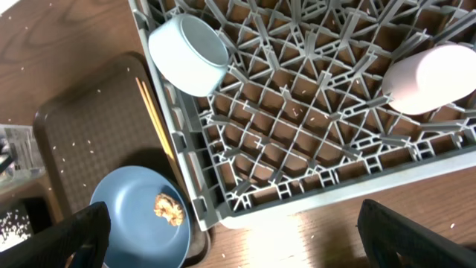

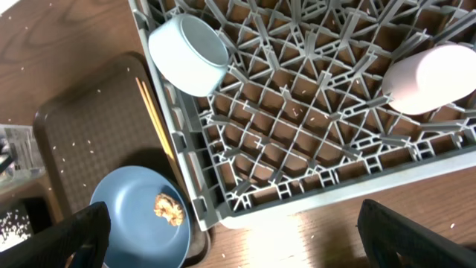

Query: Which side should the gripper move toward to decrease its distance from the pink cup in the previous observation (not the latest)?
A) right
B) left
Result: A
